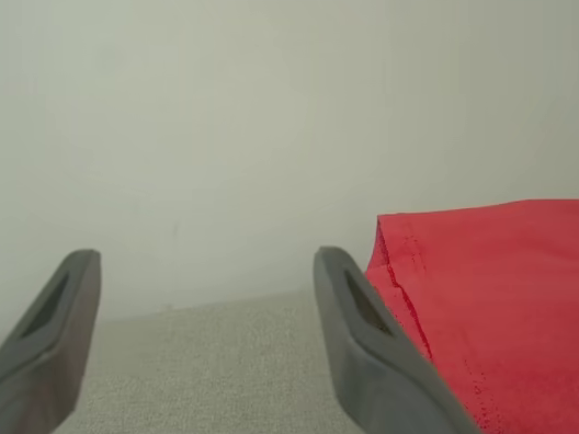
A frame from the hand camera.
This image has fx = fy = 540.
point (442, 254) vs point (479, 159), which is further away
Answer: point (479, 159)
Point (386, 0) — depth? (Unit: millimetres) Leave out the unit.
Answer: 416
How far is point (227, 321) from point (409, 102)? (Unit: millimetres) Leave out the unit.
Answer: 236
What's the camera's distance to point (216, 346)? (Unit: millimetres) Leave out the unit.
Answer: 321
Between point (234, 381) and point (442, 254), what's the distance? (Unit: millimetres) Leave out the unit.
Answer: 129
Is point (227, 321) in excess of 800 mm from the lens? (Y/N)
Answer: N
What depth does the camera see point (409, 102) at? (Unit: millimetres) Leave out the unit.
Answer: 451
